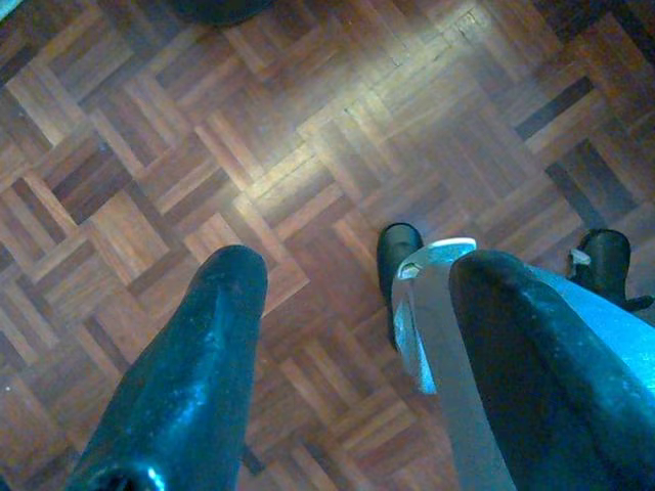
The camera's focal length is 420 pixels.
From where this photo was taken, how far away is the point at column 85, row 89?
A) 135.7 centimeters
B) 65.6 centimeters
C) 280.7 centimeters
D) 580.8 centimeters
B
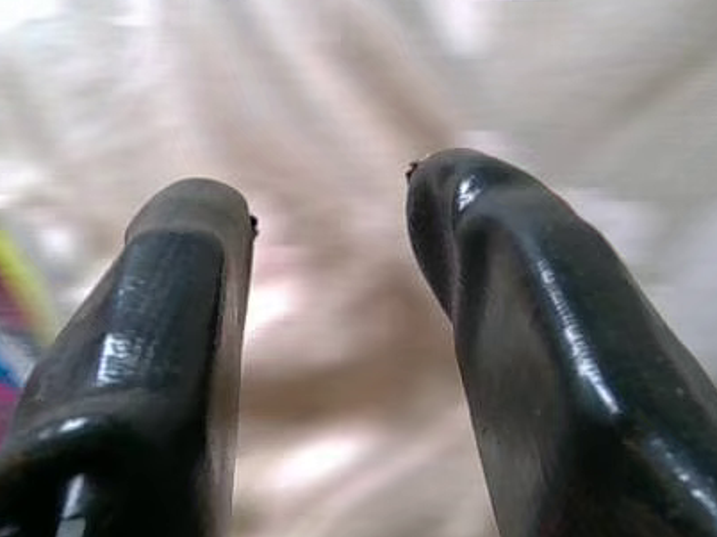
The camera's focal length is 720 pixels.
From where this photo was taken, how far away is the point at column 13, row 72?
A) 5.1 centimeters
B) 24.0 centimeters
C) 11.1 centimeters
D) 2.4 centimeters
B
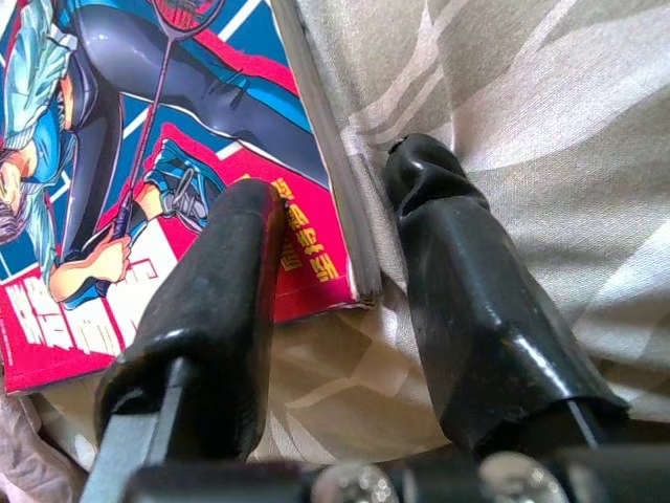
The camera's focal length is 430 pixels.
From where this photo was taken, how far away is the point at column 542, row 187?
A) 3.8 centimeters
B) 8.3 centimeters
B
